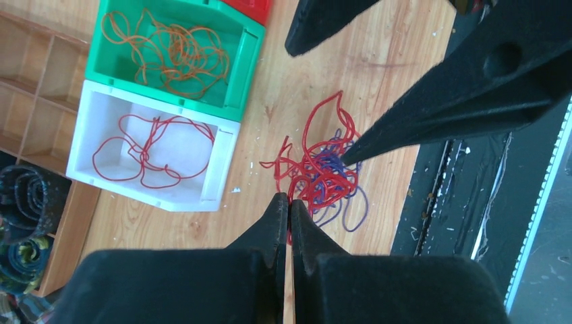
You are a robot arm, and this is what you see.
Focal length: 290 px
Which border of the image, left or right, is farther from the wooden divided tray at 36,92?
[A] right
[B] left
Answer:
A
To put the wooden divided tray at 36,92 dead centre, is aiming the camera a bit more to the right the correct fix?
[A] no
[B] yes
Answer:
A
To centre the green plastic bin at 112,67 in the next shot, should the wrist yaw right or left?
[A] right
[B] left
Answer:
B
